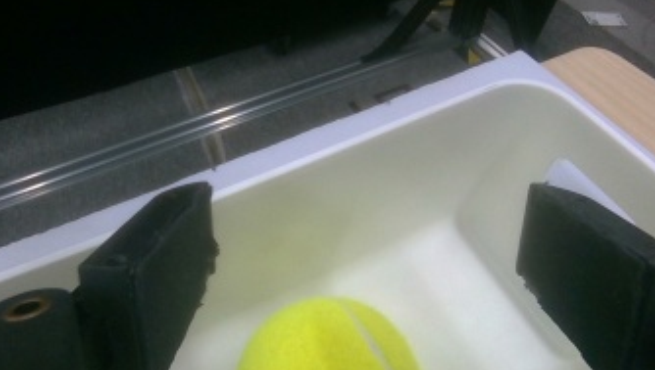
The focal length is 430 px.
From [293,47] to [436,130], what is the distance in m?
1.250

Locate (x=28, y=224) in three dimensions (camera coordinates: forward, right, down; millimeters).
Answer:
(973, -685, 90)

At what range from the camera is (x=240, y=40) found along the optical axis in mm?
1177

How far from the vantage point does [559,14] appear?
1470 mm

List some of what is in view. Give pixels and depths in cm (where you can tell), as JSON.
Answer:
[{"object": "white bin", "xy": [504, 108], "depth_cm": 17.4}, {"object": "white tub", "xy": [385, 167], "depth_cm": 16.7}, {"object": "tennis ball", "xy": [332, 359]}]

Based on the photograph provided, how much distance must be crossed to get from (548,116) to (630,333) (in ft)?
0.400

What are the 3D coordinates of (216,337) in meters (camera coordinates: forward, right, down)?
(0.196, -0.051, 0.070)

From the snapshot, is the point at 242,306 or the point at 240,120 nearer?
the point at 242,306

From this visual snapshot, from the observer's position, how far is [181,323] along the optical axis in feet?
0.254

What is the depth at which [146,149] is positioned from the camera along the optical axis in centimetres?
109.4

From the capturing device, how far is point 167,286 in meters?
0.071

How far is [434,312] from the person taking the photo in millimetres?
209

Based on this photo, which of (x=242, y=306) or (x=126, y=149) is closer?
(x=242, y=306)

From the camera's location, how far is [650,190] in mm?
144

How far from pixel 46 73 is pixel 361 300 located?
109.4 cm

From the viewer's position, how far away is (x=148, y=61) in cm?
109.8

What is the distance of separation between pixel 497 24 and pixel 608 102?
1.203 meters

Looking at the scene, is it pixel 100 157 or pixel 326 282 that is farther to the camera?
pixel 100 157
